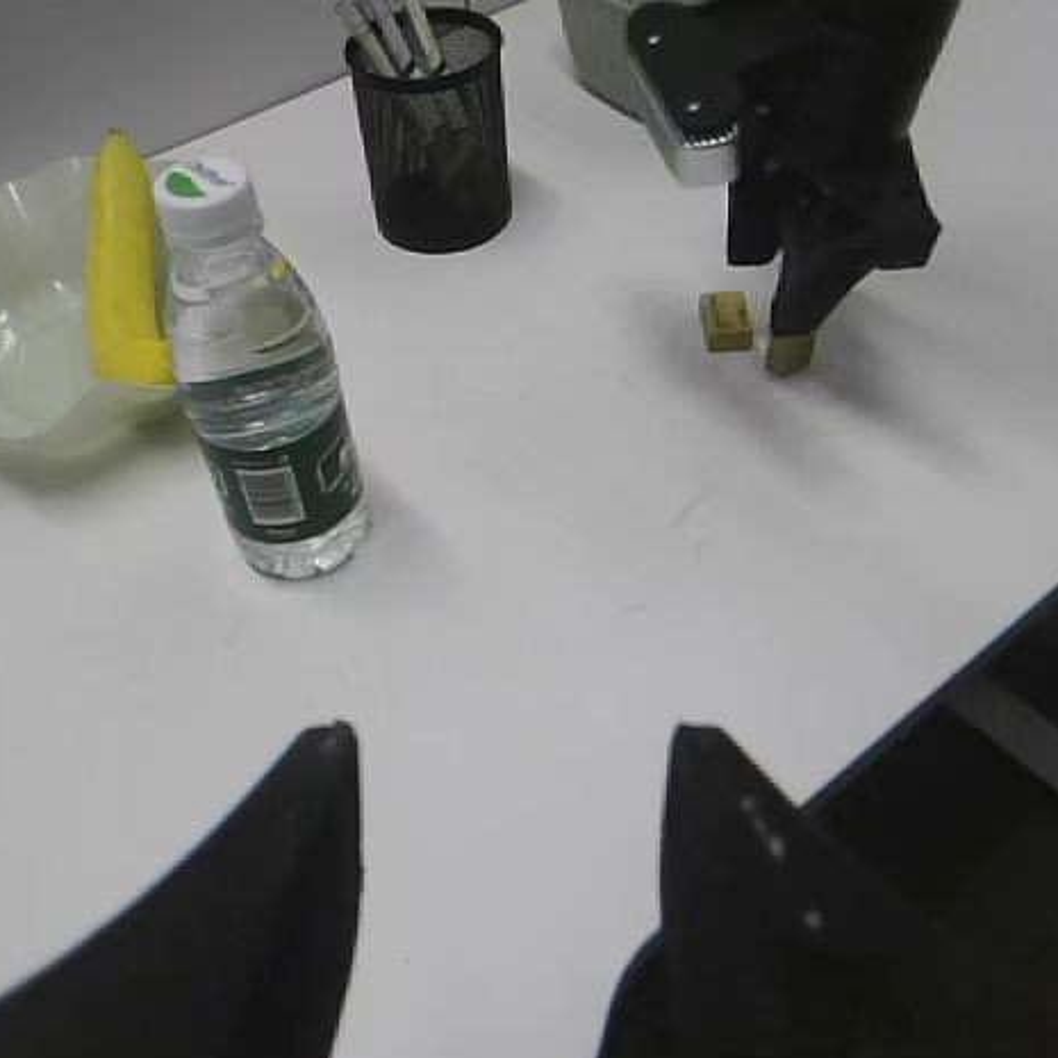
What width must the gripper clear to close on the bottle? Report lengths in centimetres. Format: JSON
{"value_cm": 5.4}
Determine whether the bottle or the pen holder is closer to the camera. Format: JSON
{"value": "bottle"}
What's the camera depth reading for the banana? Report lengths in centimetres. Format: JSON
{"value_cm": 51.3}
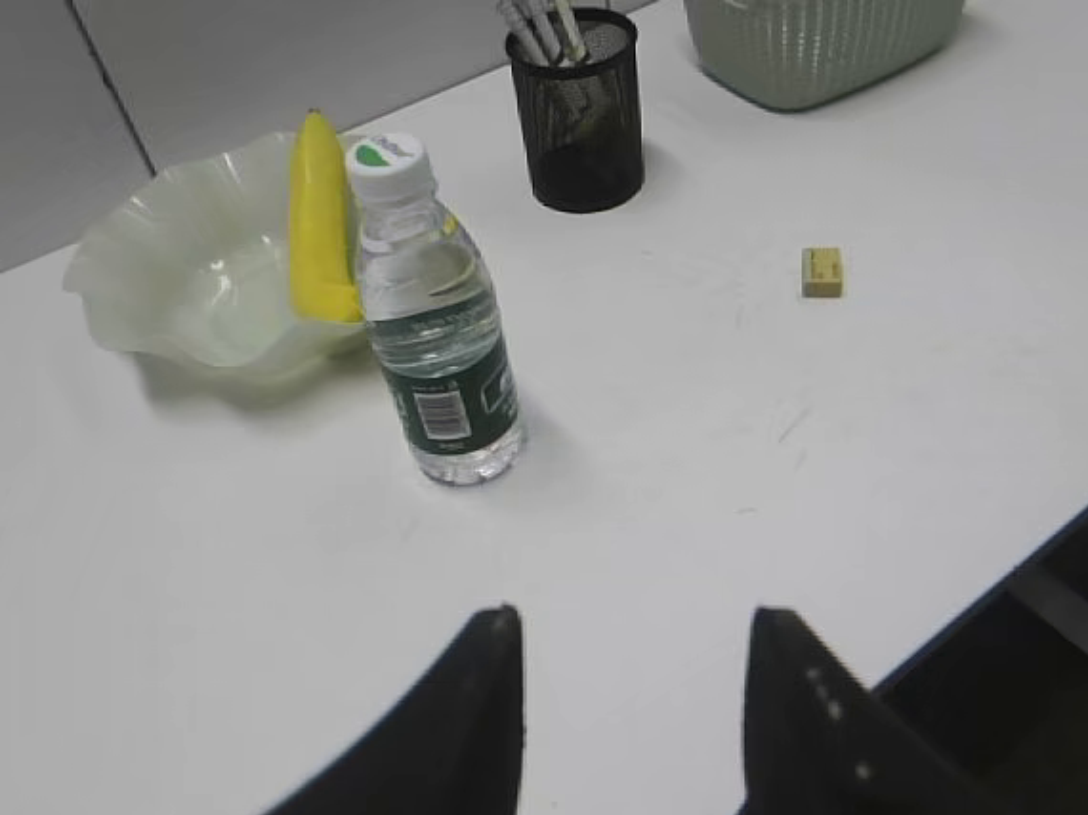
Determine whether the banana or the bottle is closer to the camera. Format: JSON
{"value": "bottle"}
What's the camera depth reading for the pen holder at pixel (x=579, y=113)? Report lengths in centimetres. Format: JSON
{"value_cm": 57.1}
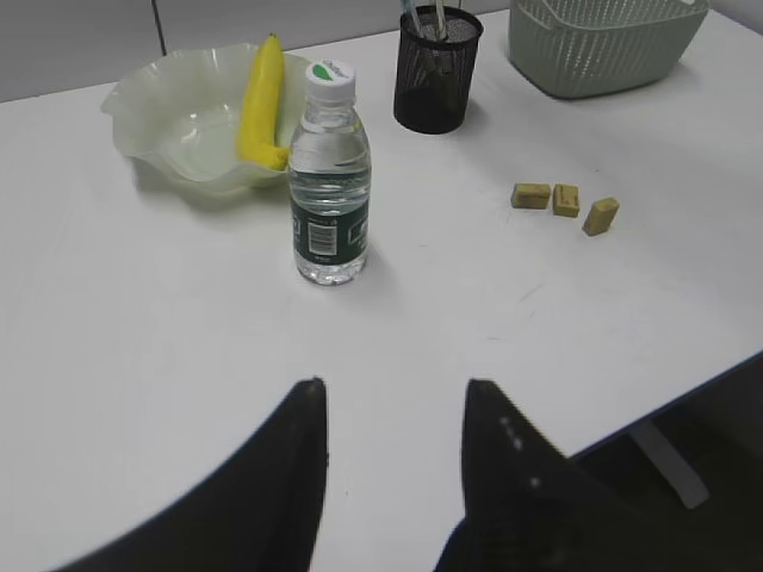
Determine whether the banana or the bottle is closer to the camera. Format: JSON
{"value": "bottle"}
